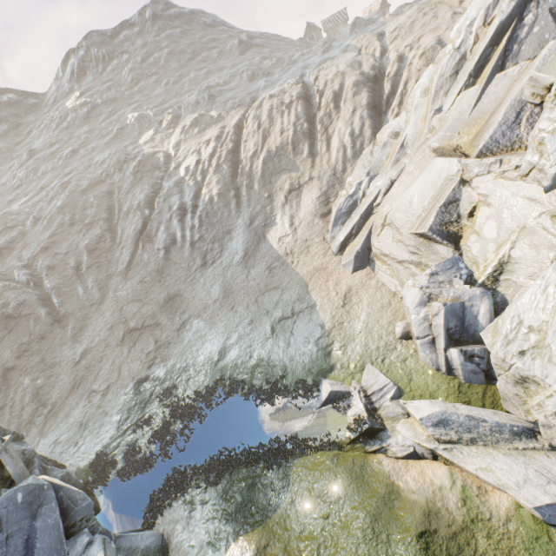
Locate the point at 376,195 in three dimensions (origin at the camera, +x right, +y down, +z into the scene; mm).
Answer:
(6811, -5671, 19203)

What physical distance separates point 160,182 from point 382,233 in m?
30.3

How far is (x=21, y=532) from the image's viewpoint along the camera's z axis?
7.91m

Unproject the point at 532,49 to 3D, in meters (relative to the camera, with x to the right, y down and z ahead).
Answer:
(11.23, -10.04, 12.24)

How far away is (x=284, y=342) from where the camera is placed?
55.1 ft

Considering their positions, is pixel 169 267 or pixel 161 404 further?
pixel 169 267

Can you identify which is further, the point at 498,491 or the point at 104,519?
the point at 104,519

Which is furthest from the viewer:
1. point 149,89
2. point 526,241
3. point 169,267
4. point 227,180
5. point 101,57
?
point 101,57

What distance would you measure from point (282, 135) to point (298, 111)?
3.52 m

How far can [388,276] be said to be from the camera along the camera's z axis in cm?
1614

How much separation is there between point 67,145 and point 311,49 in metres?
52.2

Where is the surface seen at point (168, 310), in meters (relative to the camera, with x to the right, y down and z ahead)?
(-9.16, 2.74, 23.36)

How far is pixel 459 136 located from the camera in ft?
47.6

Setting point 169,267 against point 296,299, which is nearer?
point 296,299

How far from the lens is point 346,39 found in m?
51.6

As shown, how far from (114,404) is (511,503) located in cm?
2039

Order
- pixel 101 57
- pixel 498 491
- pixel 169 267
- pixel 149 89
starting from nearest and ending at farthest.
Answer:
pixel 498 491
pixel 169 267
pixel 149 89
pixel 101 57

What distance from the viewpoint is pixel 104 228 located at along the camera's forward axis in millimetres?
32406

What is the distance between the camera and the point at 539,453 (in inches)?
324

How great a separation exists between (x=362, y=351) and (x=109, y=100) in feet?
265

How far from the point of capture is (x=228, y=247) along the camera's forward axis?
25797 millimetres

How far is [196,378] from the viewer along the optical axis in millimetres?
17594

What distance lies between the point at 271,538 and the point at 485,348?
394 inches
